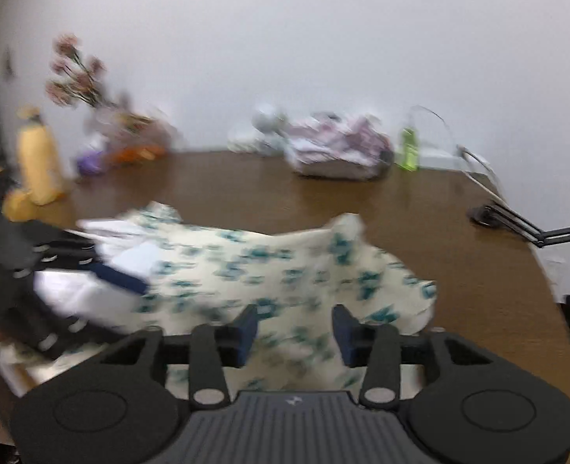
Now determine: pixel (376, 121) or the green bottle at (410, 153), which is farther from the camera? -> Pixel (376, 121)
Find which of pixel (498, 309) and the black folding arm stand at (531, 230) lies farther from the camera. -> The black folding arm stand at (531, 230)
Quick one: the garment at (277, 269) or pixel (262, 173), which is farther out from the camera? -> Pixel (262, 173)
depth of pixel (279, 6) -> 63.5 cm
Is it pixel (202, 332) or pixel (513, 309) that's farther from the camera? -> Pixel (513, 309)
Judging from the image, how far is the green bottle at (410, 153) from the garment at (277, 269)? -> 46.8 cm
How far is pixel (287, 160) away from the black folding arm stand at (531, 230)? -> 55.1 cm
